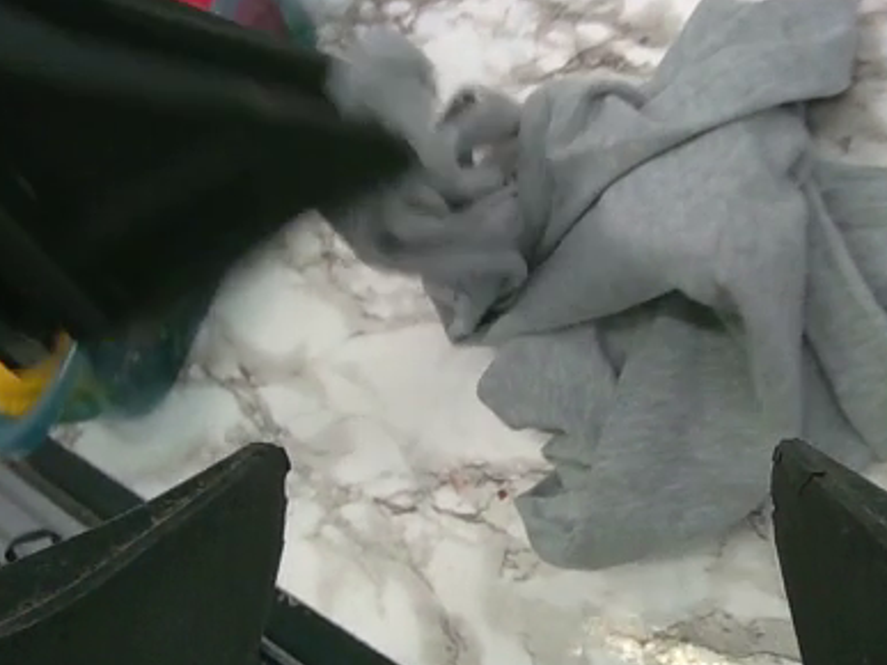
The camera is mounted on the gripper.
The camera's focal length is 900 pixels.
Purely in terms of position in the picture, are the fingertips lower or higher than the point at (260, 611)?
higher
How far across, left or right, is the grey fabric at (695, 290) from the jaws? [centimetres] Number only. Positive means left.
-5.0
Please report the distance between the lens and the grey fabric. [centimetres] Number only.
28.7
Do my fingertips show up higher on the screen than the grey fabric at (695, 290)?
no
